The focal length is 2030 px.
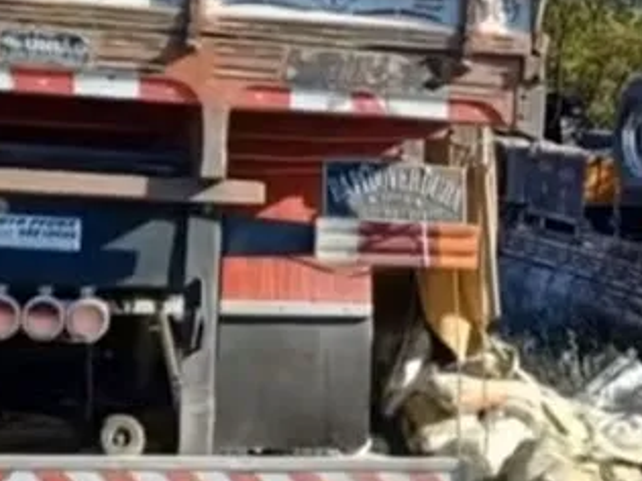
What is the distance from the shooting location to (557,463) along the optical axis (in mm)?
7497

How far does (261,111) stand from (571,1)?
59.8ft

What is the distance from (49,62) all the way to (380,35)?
1.04 m

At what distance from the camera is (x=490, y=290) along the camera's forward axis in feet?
23.7

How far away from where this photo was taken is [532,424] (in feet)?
26.3

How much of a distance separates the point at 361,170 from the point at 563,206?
7158 millimetres

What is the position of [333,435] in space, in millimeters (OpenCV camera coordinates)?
(43, 658, 6916)

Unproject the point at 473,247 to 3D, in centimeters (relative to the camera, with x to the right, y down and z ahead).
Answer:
(51, 2, 679)

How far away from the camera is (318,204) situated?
6705mm

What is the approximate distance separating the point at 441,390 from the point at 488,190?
88cm

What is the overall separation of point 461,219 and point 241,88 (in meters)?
0.93

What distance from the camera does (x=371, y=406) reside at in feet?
24.5

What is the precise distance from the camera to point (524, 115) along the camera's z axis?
6.61 metres

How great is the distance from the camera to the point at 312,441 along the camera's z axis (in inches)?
271

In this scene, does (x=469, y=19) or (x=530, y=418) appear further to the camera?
(x=530, y=418)

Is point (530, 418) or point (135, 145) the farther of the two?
point (530, 418)

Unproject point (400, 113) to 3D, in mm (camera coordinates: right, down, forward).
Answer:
(253, -406, 6460)

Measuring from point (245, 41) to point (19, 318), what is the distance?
3.59 feet

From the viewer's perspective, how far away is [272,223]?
21.9 ft

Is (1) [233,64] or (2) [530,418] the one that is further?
(2) [530,418]

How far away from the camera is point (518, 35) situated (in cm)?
654
